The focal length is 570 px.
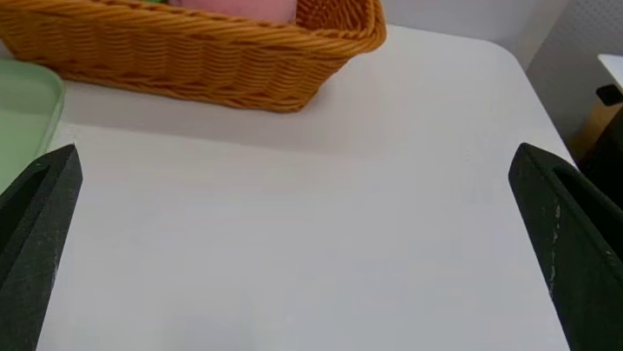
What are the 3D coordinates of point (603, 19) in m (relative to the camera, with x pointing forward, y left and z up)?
(1.442, -0.688, 0.370)

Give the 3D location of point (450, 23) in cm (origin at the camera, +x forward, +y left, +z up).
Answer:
(60.5, -14.0, 15.5)

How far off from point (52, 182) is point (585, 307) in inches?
3.97

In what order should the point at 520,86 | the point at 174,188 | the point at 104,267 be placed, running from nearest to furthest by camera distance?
the point at 104,267 → the point at 174,188 → the point at 520,86

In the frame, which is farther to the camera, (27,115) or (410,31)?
(410,31)

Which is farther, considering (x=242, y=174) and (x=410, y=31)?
(x=410, y=31)

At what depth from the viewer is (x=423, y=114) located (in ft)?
1.651

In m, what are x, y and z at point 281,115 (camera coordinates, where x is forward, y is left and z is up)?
(0.451, 0.025, 0.047)

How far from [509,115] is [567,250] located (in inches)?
17.59

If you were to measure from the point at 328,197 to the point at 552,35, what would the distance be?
1270 mm

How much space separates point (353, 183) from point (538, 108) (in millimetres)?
236

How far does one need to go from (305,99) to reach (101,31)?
0.517 feet

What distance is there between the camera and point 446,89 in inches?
21.28

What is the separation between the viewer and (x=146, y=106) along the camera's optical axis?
0.417 m

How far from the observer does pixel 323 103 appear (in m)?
0.477

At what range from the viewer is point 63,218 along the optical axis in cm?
11.1

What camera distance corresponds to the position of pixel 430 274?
1.206 ft

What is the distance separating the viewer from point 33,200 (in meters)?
0.100

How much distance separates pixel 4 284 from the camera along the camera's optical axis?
81 millimetres

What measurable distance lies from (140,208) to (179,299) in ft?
0.232

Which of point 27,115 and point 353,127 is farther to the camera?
point 353,127

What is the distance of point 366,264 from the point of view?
0.359 meters

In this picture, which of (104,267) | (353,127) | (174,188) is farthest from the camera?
(353,127)
